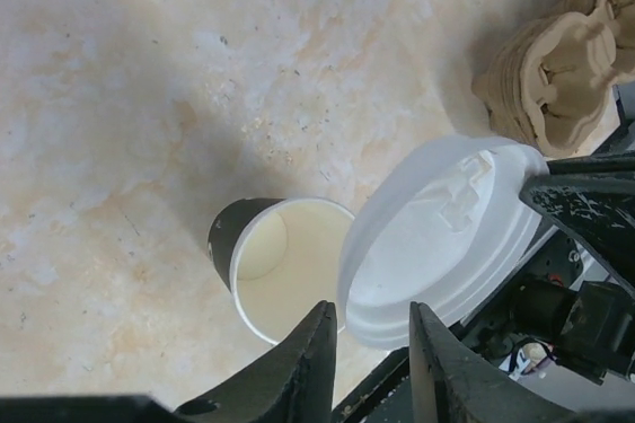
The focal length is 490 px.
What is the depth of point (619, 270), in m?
0.178
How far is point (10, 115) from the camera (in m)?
0.279
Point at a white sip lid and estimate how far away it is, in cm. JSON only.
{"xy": [441, 231], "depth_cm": 18.5}
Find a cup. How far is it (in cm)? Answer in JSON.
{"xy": [274, 237], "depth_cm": 38.1}
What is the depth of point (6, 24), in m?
0.270
